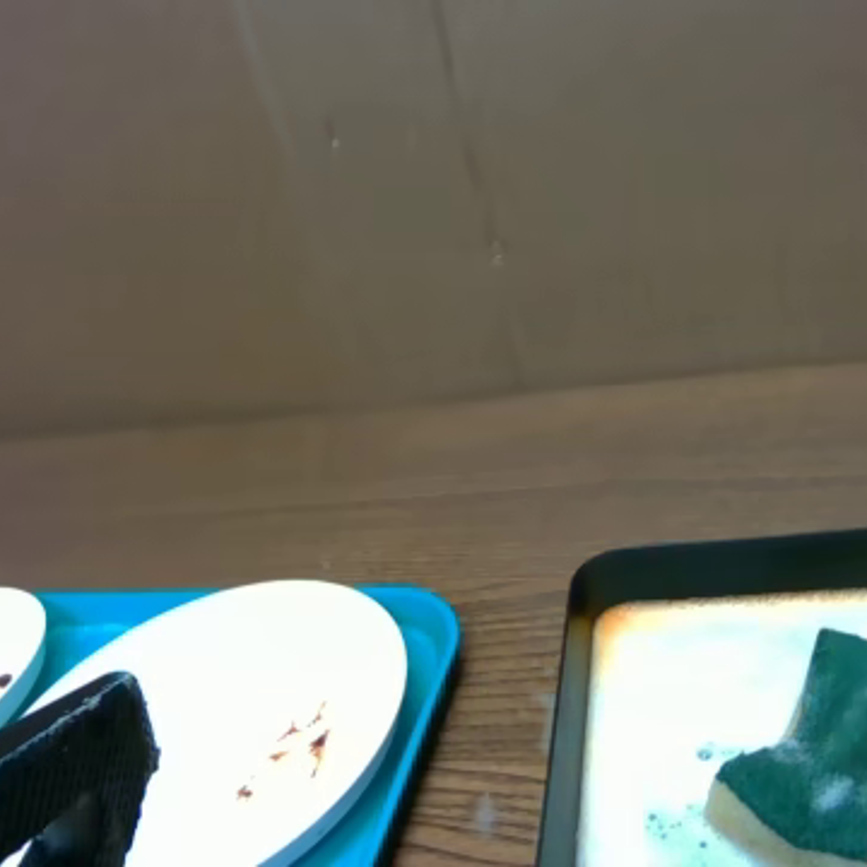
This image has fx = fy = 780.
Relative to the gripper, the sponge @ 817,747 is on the right.
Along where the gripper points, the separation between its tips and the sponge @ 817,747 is 120 mm.
